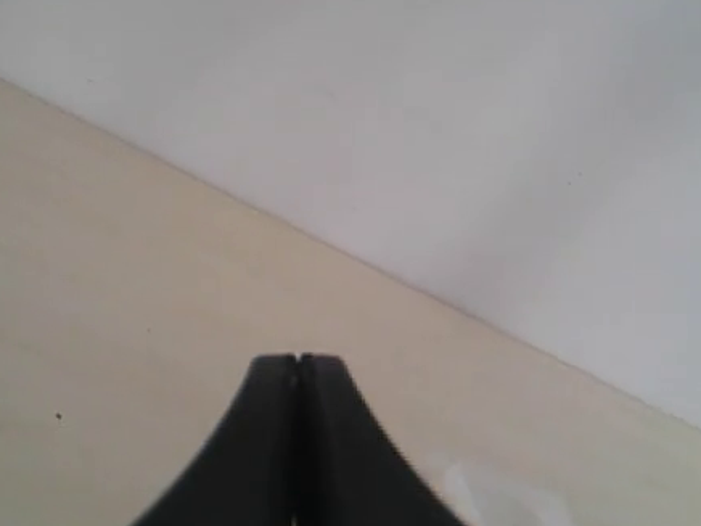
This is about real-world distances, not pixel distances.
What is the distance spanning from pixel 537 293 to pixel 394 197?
0.18 metres

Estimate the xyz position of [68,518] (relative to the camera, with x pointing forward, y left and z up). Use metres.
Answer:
(0.347, 0.122, -0.110)

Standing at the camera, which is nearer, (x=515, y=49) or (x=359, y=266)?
(x=515, y=49)

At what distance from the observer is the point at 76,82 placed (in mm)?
605

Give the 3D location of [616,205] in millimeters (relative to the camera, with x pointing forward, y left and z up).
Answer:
(740, -242, 54)

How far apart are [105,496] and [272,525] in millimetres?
321

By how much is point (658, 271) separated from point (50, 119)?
57.3cm

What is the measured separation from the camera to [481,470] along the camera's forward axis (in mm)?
576

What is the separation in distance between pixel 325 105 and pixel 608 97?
24.1 cm

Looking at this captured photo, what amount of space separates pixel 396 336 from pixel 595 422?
8.92 inches

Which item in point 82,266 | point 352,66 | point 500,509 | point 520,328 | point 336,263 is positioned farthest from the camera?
point 520,328

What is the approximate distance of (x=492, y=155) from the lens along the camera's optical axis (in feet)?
2.27

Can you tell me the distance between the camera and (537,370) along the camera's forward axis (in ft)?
2.54

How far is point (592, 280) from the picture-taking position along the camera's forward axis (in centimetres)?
78.5

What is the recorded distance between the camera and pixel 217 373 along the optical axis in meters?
0.48

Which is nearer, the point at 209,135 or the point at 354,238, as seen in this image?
the point at 209,135

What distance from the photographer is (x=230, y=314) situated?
542 mm

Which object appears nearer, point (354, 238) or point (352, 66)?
point (352, 66)

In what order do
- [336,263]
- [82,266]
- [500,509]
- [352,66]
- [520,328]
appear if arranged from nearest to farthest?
[82,266]
[500,509]
[352,66]
[336,263]
[520,328]

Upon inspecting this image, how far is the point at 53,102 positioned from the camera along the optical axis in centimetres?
61.2

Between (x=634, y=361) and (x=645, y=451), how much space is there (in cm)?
10.8

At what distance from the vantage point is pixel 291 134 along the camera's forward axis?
0.66 m

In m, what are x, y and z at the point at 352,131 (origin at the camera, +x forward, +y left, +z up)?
(0.662, -0.002, 0.111)
